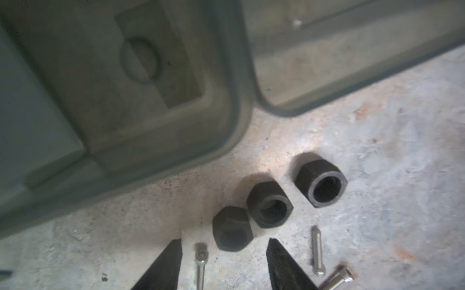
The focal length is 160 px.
Which way should a wrist camera swing, right or left, to re-center its view from the thin screw located at (201, 258) to the stubbier screw located at (337, 277)?
right
Suppose the arm on whichever side of the frame is closer handles the stubbier screw located at (337, 277). Is that the left-side arm?
no
To find the thin screw located at (201, 258) in the image after spotting the slim screw located at (317, 250), should I look right or left?
left
